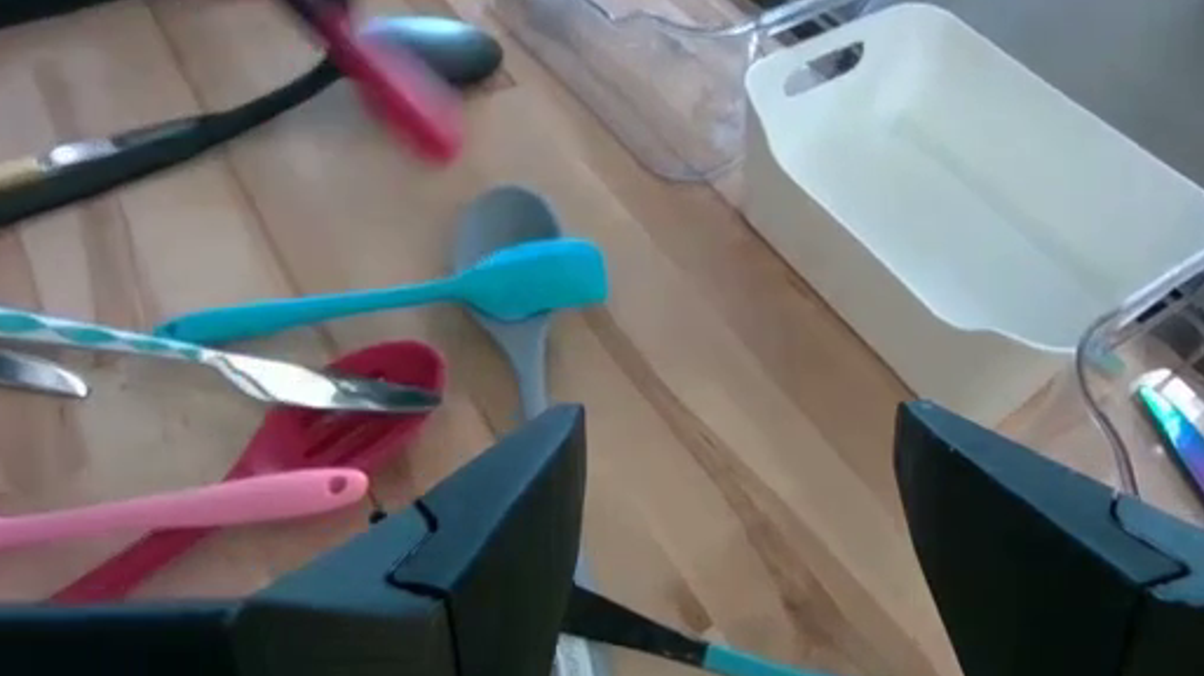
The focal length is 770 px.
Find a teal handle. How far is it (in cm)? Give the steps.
Pixel: (226, 325)
Opposite edges: (161, 335), (455, 286)
Span in the image = sqrt((455 - 161)^2 + (335 - 286)^2) = 298 px
Real span: about 13.4 cm
Depth = focal length * real span / span in the image = 770 * 13.4 / 298 = 34.6 cm
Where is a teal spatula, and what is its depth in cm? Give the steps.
Pixel: (538, 278)
Opposite edges: (200, 343), (604, 265)
Span in the image = sqrt((604 - 200)^2 + (343 - 265)^2) = 411 px
Real span: about 18.4 cm
Depth = focal length * real span / span in the image = 770 * 18.4 / 411 = 34.5 cm
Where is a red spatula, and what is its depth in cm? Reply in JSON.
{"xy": [303, 437], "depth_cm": 31.0}
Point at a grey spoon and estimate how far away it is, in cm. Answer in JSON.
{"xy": [508, 219], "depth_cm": 37.4}
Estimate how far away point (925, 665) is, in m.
0.289
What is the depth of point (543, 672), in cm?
8.5
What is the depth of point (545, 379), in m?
0.349
